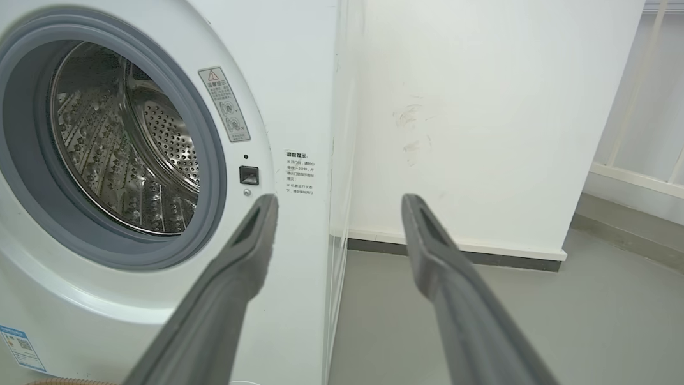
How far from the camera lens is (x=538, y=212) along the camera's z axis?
0.955 m

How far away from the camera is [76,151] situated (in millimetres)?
627

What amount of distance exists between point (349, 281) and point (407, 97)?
1.835ft

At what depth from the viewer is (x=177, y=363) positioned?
58mm

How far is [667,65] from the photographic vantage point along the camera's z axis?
43.79 inches

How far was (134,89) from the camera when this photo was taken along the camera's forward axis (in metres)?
0.739

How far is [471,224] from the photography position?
0.997m

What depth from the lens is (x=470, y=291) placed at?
7.6 cm

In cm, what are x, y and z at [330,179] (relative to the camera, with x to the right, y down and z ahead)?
(-1.3, -1.5, 34.1)

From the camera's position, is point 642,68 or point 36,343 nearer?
point 36,343

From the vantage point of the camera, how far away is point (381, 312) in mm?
831

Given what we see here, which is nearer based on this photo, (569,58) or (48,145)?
(48,145)

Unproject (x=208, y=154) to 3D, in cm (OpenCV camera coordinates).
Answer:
(-15.6, -4.5, 36.1)

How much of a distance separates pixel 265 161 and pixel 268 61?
4.35 inches

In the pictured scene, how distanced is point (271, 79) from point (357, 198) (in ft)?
2.435

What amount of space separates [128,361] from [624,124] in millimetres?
1692

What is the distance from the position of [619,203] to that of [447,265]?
1726 mm

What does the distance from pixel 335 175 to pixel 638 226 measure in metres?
1.428

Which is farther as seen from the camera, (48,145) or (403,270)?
(403,270)

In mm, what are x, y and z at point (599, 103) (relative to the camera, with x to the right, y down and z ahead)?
(684, -238, 822)

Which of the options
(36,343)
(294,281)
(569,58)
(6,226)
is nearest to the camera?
(294,281)

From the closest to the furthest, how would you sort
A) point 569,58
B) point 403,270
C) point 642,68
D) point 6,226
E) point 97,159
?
point 6,226 < point 97,159 < point 569,58 < point 403,270 < point 642,68

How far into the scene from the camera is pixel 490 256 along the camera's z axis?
102.1 centimetres
